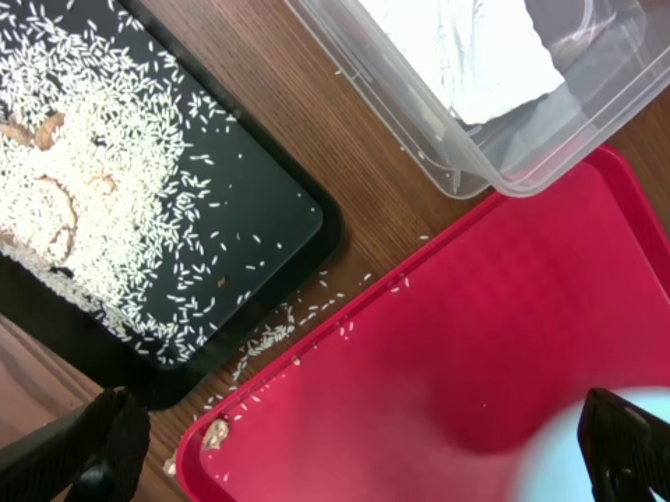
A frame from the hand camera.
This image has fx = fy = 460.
[INFO] the white napkin at 466,41 side relative to gripper (left/right): Right.
[INFO] planar end effector move to the brown scrap at 53,123: Left by 19 centimeters; up by 2 centimeters.
[INFO] the red tray at 545,311 lateral displacement from the jaws: Right by 15 centimeters.
